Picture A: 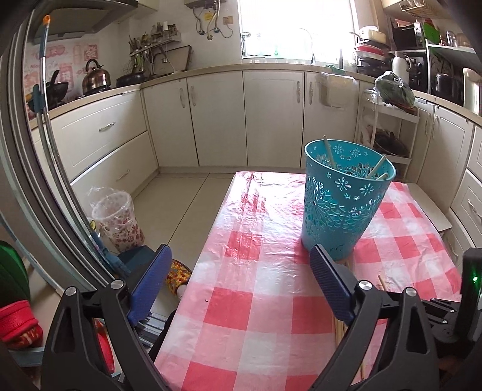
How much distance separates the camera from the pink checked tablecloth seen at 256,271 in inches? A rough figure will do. 10 inches.
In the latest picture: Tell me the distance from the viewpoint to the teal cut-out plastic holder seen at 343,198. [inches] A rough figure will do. 7 inches.
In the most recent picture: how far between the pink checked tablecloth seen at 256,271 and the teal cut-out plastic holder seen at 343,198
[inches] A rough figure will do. 6 inches.
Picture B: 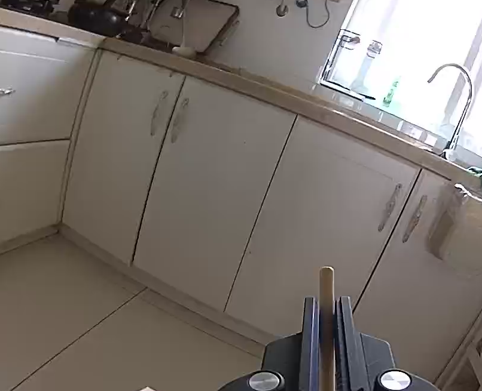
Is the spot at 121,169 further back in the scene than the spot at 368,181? Yep.
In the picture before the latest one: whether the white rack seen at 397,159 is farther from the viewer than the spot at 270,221 Yep.
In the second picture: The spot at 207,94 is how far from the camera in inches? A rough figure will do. 42 inches.
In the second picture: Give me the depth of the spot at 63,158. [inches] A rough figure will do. 49 inches.
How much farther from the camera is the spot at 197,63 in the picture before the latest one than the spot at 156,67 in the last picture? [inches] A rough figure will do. 9 inches.
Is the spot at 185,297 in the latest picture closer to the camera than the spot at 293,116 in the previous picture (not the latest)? Nope.
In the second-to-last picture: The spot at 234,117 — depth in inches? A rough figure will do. 44 inches.
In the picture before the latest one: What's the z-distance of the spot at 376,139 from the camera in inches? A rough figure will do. 35 inches.
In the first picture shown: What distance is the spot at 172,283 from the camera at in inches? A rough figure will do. 23 inches.
